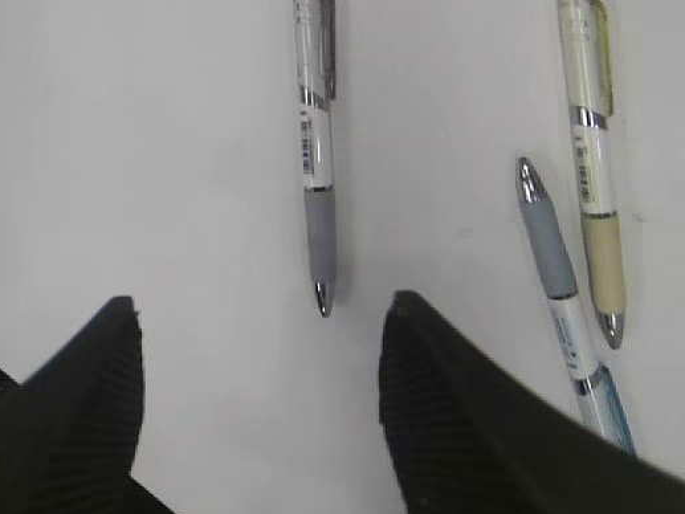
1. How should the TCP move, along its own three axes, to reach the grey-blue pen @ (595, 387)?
134 millimeters to the right, 108 millimeters down and 96 millimeters forward
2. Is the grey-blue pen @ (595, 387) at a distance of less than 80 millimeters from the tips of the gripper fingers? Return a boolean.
false
